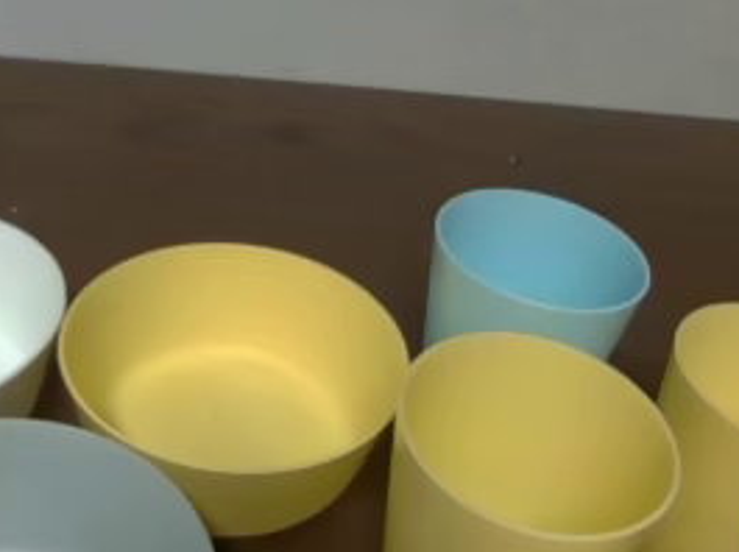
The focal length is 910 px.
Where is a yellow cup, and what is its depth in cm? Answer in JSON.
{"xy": [536, 447], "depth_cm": 28.0}
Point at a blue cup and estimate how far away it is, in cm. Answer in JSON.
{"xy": [542, 269], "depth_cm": 35.3}
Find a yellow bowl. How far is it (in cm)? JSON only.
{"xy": [232, 352], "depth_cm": 36.7}
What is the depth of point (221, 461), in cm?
32.2
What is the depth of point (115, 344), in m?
0.33
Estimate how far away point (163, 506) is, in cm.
25.0
